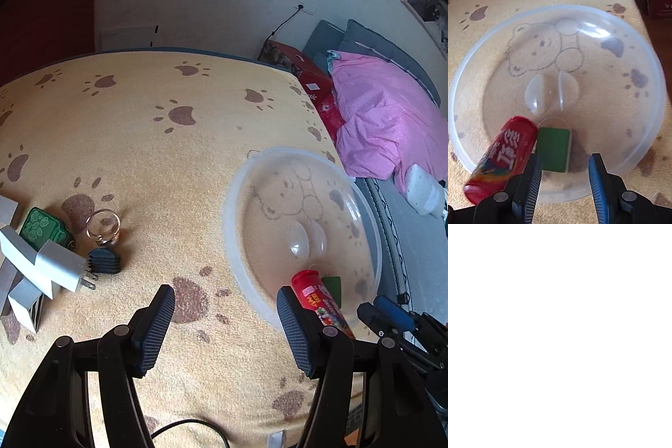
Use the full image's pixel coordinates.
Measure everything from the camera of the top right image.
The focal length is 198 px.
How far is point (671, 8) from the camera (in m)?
1.121
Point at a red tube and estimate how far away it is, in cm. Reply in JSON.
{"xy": [501, 158], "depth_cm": 13.4}
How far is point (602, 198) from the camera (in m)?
0.079
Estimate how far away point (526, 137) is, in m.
0.163
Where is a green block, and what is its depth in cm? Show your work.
Pixel: (554, 150)
Endpoints: (551, 172), (554, 127)
Apparent size = sqrt((554 - 551)^2 + (172 - 127)^2) = 45 px
Real size: about 3.9 cm
Distance from the camera = focal length * real size / apparent size = 198 * 3.9 / 45 = 17.2 cm
